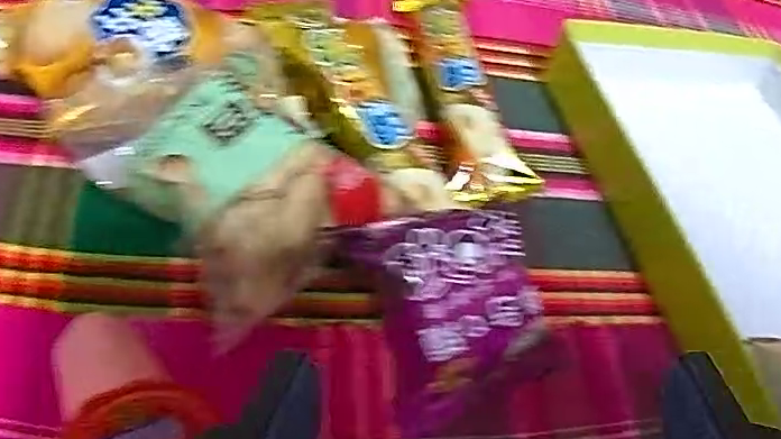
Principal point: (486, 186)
Identify the purple packet and give its position relative to the camera as x, y, z in cm, using the axes x right, y down, z forward.
(-0.5, 4.1, 19.0)
